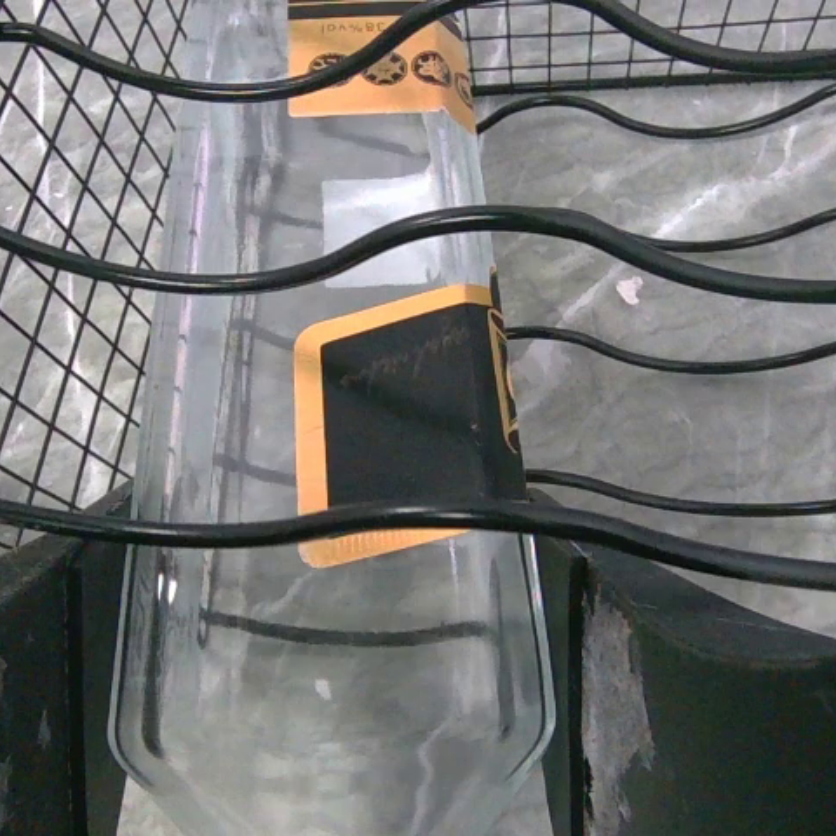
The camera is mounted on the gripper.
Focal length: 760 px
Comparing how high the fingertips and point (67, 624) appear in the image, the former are higher.
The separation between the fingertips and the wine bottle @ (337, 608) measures 1.3in.
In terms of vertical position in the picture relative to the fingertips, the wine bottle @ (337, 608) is further down.
